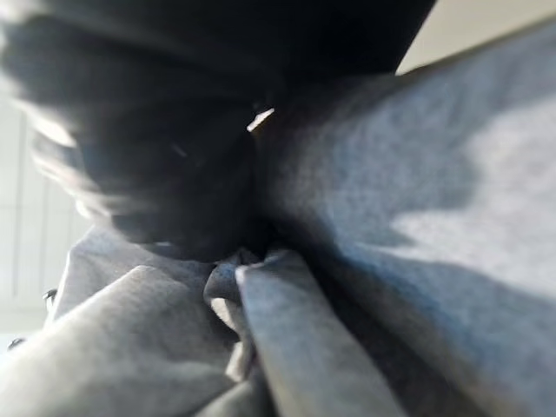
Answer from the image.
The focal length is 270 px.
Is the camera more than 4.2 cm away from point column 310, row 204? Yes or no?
Yes
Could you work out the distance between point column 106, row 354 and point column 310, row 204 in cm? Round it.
7 cm
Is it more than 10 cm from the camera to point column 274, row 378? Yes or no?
No
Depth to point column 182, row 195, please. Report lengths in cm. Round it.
6 cm
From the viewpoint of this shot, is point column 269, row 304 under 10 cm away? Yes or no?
Yes
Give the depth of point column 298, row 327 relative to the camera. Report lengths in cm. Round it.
7 cm
